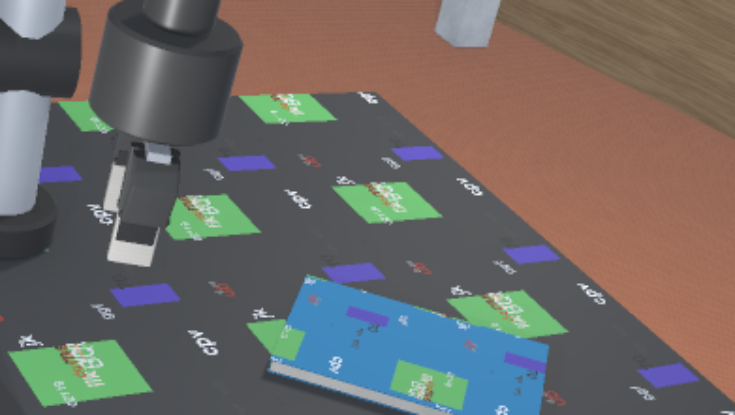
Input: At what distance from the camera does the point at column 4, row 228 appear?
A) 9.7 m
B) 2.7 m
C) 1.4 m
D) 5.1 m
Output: C)
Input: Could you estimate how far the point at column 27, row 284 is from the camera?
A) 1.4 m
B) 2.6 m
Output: A)
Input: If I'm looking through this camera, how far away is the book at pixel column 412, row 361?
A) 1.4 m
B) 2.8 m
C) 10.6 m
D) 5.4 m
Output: A)
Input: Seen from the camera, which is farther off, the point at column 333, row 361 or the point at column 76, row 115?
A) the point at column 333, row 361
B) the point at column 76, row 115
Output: B)
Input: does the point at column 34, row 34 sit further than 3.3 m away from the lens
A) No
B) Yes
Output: A)
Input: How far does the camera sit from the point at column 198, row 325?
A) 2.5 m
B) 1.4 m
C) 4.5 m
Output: B)
